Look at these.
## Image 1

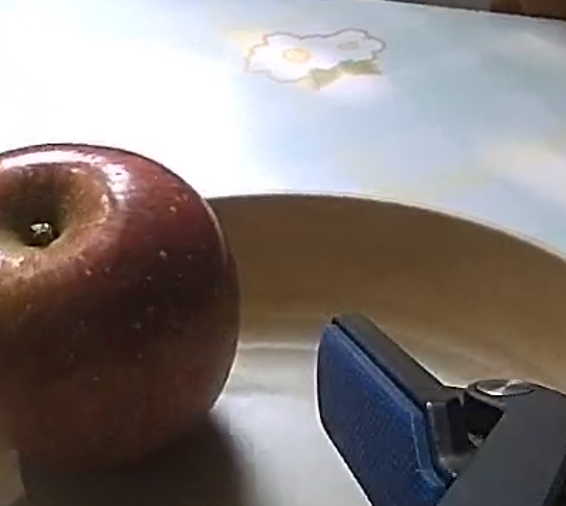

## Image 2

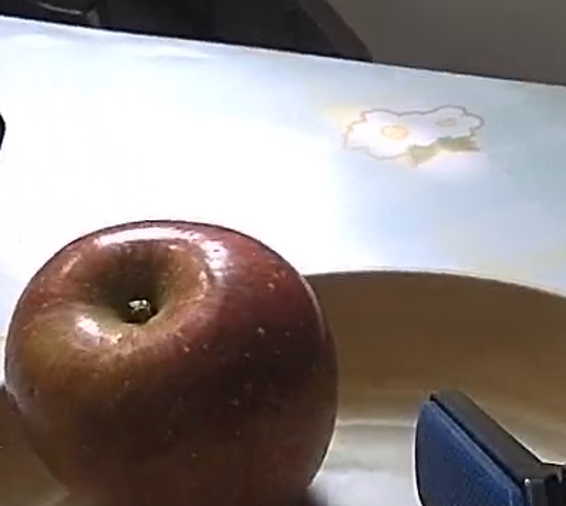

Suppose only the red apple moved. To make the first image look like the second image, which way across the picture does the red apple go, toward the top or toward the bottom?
toward the bottom
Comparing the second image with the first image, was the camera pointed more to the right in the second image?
no
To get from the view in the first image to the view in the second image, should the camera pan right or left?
left
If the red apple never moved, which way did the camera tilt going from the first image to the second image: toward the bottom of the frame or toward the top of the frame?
toward the top of the frame
